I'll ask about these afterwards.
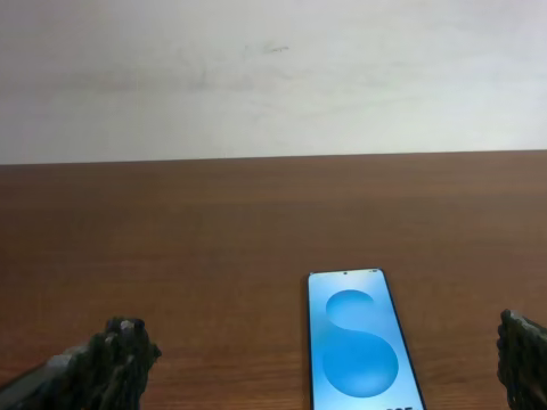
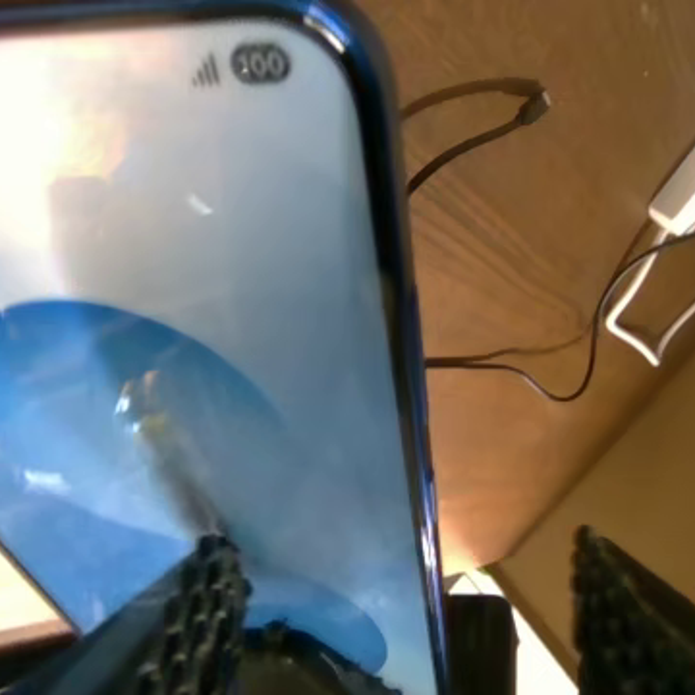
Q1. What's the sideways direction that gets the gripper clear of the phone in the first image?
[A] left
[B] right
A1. A

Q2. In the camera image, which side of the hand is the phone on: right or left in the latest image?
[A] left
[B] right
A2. A

